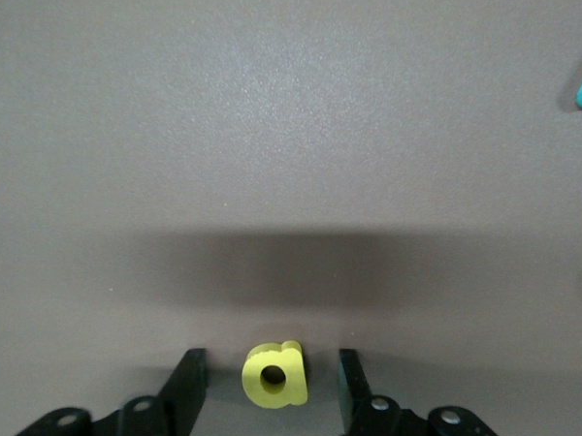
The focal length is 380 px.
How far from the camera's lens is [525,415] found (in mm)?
149

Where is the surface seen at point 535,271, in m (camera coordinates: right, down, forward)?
(0.095, 0.021, 0.143)

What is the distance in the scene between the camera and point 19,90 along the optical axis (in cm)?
14.3

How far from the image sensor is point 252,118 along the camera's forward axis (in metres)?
0.141

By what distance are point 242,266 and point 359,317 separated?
0.164ft

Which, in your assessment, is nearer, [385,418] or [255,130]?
[385,418]

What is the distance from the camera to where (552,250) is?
0.465 ft

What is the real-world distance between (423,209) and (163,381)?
0.410 feet

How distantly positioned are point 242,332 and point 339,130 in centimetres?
8.7

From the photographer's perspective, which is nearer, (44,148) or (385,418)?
(385,418)

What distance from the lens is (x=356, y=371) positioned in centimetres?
13.7

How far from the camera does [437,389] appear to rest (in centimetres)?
14.9

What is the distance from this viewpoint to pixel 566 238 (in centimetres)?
14.1

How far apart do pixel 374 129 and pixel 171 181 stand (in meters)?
0.079

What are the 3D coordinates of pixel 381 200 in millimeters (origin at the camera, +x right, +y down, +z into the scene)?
(34, -7, 142)

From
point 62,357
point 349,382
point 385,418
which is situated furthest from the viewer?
point 62,357

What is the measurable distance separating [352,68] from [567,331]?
13.2 centimetres

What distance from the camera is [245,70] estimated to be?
0.139 meters

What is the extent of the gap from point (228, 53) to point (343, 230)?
0.256ft

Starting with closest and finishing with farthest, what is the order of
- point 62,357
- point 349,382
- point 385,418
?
1. point 385,418
2. point 349,382
3. point 62,357

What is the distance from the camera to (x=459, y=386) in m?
0.149

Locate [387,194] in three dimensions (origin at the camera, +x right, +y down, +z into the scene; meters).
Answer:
(0.036, -0.009, 0.142)

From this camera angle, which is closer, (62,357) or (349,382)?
(349,382)
